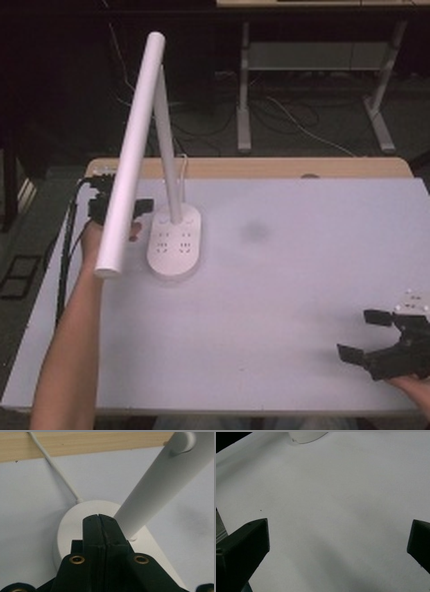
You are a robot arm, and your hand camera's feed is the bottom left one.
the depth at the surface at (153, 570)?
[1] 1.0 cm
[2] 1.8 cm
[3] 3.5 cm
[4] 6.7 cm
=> [4]
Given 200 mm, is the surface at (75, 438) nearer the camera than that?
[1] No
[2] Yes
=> [1]
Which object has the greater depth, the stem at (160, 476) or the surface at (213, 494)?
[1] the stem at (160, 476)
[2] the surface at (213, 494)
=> [2]
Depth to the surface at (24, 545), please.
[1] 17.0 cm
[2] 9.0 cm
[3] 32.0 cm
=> [1]
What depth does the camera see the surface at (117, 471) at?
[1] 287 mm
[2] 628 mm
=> [1]
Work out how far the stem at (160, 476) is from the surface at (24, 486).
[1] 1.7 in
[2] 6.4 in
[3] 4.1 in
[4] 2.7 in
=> [2]
